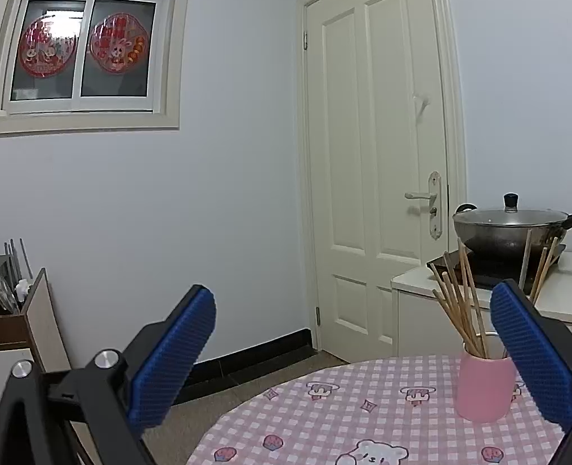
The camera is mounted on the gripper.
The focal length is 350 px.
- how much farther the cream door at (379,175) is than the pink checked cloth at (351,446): 1058 mm
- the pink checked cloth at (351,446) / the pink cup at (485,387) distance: 184 mm
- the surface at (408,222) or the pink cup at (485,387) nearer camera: the pink cup at (485,387)
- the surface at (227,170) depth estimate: 1696 mm
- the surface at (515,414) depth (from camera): 356 mm
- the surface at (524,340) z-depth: 83 mm
